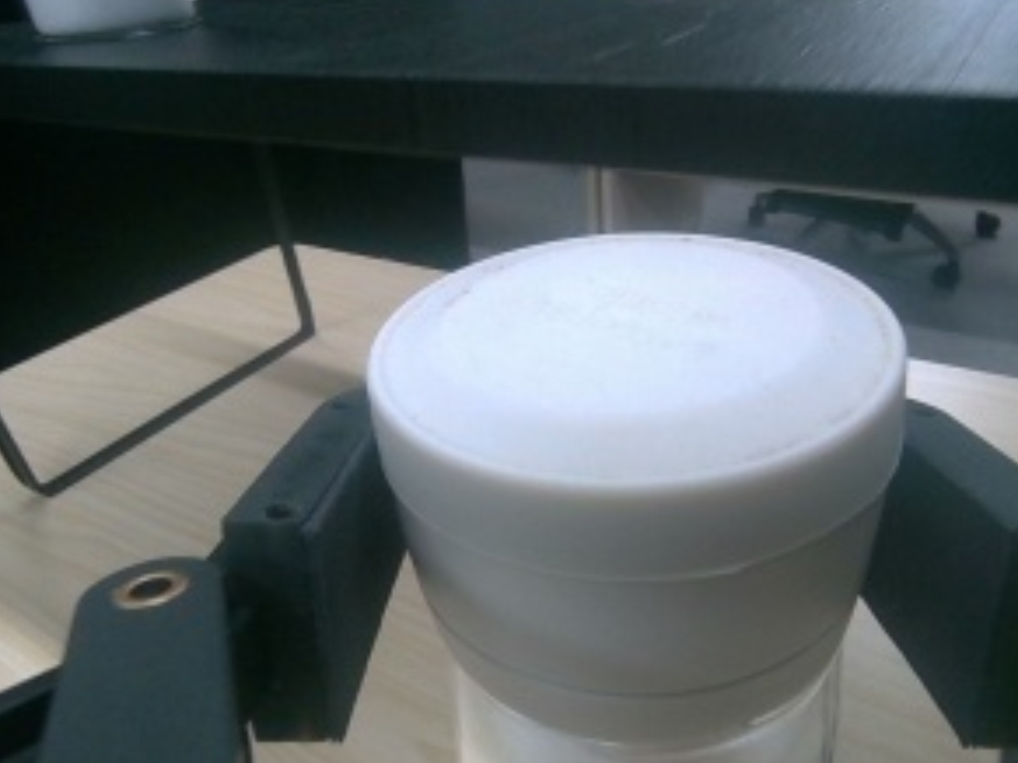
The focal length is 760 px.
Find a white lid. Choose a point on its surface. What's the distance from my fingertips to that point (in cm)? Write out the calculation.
Where the fingertips would meet: at (611, 426), depth ≈ 11.2 cm
White lid: at (638, 386), depth ≈ 6.5 cm
Forward = object depth - fingertip depth = 6.5 - 11.2 = -4.7 cm
Right of the fingertips ≈ -0.1 cm
Down from the fingertips ≈ -0.6 cm
Distance = √(forward² + right² + down²) = √((-4.7)² + (-0.1)² + (-0.6)²) = 4.7 cm
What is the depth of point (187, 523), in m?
0.39
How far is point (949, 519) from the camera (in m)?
0.07
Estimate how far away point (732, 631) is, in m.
0.06
